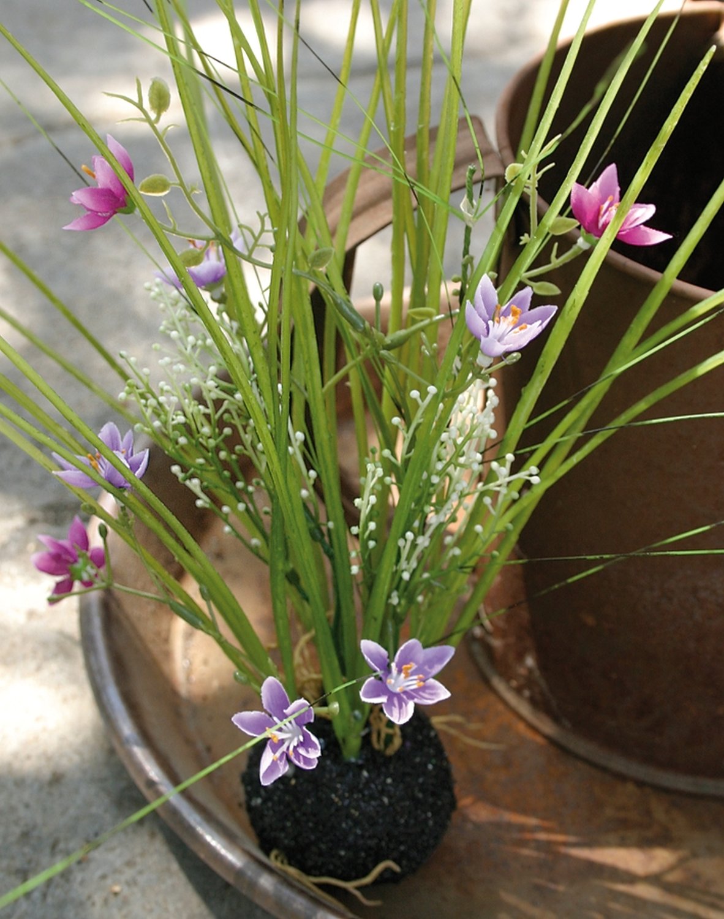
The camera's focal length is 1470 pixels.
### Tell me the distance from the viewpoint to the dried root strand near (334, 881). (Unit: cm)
65.3

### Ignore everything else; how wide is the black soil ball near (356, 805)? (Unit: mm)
90

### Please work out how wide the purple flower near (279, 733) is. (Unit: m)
0.034

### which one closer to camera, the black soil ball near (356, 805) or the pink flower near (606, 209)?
pink flower

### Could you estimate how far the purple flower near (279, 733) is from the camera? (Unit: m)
0.541

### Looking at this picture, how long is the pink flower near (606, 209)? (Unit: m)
0.037

